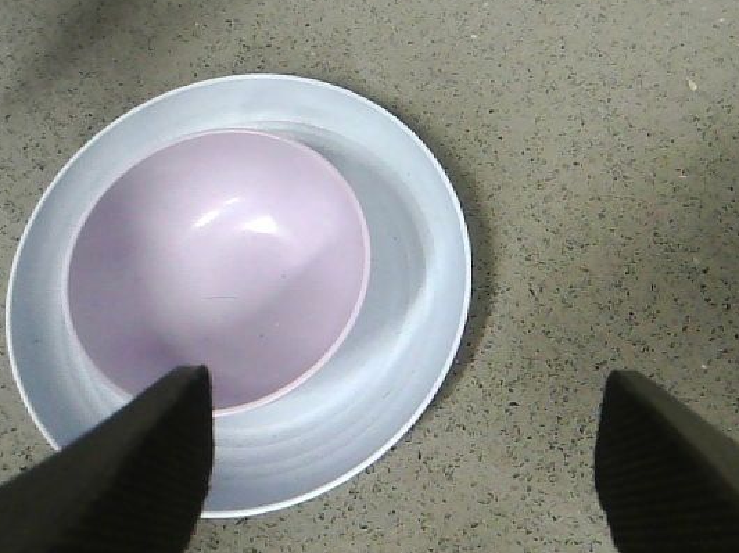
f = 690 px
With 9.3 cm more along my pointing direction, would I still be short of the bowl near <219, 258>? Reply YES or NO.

YES

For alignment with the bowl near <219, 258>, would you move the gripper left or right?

Left, no doubt.

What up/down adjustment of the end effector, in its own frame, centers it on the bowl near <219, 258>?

You'd move 6.4 cm down.

